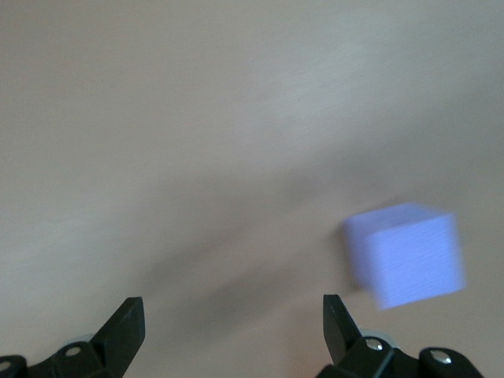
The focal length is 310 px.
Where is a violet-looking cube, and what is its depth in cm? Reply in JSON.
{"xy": [403, 246], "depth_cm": 22.6}
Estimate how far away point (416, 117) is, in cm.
27.0
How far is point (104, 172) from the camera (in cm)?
27.5
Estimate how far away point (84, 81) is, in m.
0.265
